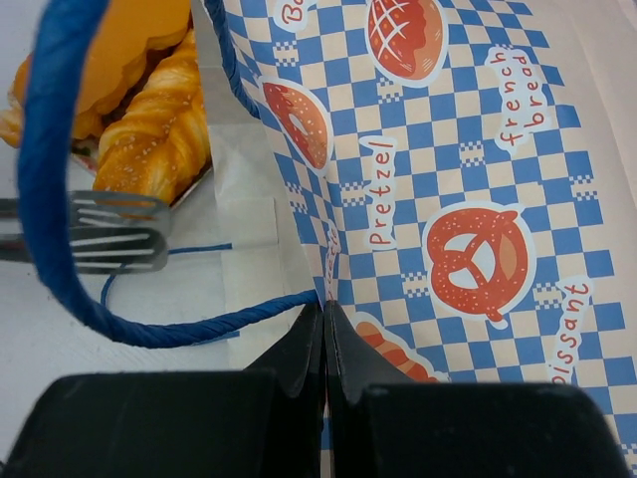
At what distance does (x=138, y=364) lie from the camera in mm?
327

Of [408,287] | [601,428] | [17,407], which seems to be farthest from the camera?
[17,407]

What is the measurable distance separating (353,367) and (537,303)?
5.08 inches

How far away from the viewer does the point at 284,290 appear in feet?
1.131

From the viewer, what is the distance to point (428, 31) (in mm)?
190

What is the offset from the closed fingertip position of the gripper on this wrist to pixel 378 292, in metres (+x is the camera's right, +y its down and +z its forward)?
(0.024, 0.002, 0.019)

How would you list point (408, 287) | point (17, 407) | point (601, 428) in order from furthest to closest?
1. point (17, 407)
2. point (408, 287)
3. point (601, 428)

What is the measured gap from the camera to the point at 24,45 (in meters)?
0.402

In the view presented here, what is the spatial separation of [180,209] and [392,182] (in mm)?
245

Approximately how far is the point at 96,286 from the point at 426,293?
30.0cm

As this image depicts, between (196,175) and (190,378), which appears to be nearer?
(190,378)

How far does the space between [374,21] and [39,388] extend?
14.60 inches

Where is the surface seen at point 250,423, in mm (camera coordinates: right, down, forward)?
(-6, 14, 31)

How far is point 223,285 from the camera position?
0.346m

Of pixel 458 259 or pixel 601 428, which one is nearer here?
pixel 601 428

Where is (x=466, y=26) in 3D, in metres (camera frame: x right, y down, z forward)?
(0.070, -0.110, 0.195)

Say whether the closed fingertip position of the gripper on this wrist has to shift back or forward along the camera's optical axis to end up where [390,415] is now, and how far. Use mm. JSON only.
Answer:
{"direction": "back", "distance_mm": 118}

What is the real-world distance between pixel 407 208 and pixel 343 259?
3.9 cm

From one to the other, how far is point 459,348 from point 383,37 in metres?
0.148

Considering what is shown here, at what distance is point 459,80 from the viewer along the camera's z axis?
18.8 cm

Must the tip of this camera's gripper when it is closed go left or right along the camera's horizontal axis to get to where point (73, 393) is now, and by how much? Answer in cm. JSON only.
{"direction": "left", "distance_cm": 2.0}

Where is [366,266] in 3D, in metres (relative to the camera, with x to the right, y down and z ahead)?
(0.017, 0.009, 0.171)

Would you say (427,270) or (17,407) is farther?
(17,407)

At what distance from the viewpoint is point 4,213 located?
35.7 centimetres

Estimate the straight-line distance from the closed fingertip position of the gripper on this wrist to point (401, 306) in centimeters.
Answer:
3.9

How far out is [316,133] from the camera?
0.180 m

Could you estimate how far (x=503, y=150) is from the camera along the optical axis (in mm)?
187
